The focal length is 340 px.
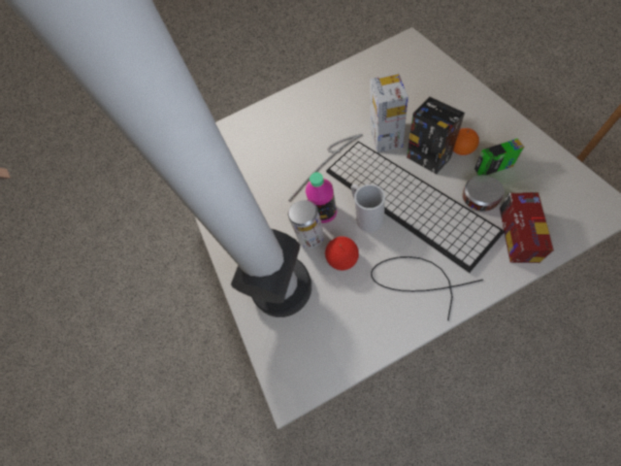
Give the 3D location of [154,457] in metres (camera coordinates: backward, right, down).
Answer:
(-1.228, -0.559, 0.807)

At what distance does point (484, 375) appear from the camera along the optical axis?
1.18 m

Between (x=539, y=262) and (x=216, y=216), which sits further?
(x=539, y=262)

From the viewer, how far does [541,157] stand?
2.769ft

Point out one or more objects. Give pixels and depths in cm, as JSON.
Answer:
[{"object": "mug", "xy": [369, 200], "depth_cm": 81.5}, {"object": "box", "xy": [434, 134], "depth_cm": 77.1}]

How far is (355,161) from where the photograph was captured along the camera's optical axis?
0.91m

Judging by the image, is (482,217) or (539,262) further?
(482,217)

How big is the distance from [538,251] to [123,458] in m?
1.49

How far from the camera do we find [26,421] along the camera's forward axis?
1360mm

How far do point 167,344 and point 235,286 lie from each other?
0.96m

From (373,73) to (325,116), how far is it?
0.737ft

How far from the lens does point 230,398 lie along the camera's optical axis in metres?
1.28

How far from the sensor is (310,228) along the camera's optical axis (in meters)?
0.74

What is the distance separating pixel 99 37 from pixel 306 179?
28.20 inches

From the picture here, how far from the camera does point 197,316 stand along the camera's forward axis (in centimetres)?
145.2

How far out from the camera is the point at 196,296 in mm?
1494

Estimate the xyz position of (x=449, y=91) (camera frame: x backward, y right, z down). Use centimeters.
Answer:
(-99.1, 40.4, -40.9)

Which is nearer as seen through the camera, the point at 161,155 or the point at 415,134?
the point at 161,155
